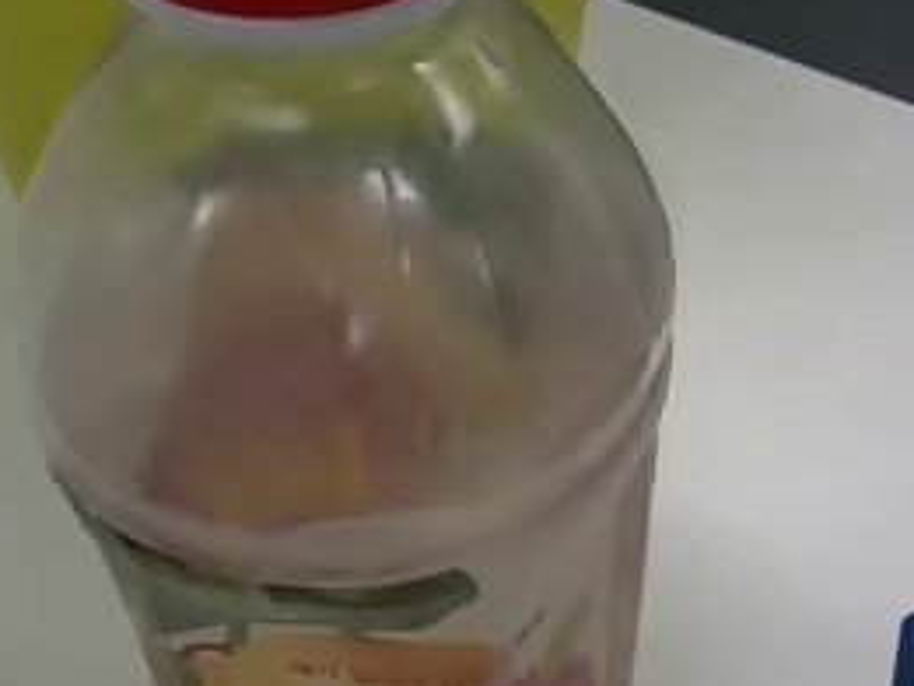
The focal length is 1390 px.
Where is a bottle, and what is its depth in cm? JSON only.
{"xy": [358, 355], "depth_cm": 11.5}
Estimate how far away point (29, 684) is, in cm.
27.6
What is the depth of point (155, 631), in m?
0.14
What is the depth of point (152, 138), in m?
0.12
